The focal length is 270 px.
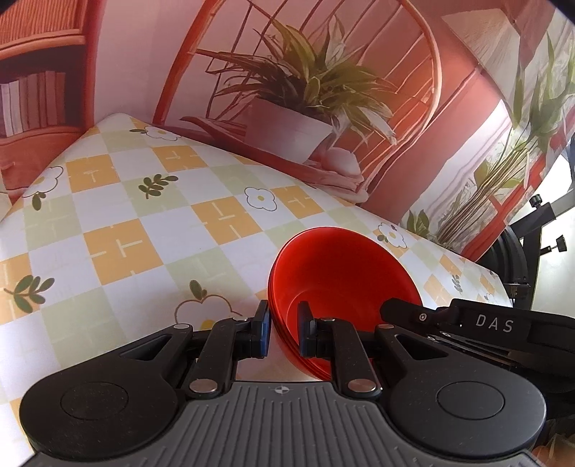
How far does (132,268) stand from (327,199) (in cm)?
28.5

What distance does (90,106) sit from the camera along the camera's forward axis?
0.305 meters

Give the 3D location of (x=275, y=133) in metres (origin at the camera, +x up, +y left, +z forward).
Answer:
(0.177, 0.010, 0.409)

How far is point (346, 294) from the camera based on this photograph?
0.207 meters

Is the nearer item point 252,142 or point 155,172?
point 155,172

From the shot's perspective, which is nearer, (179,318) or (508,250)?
(179,318)

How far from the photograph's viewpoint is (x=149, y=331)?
16.8 centimetres

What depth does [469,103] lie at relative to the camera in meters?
0.350

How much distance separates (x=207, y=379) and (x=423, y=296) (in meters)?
0.350

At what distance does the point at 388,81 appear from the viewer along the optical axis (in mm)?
336

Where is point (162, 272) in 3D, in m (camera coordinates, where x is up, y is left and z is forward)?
(-0.024, 0.096, 0.202)

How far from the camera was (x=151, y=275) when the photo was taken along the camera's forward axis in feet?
0.640

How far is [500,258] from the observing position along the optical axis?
0.696 m

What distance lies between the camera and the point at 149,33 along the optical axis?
0.239 meters

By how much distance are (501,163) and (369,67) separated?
422 mm

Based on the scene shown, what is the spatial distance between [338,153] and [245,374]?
39.7 cm

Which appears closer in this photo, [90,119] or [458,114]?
[90,119]
